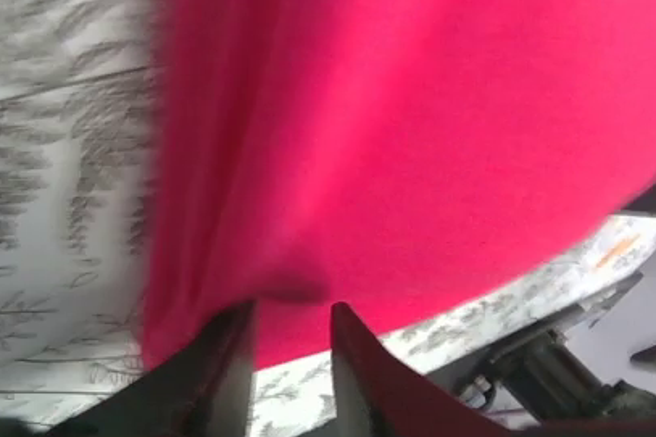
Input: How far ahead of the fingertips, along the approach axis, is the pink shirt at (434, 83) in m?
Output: 0.016 meters
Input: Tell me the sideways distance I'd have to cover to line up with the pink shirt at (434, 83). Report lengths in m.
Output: 0.028 meters to the right
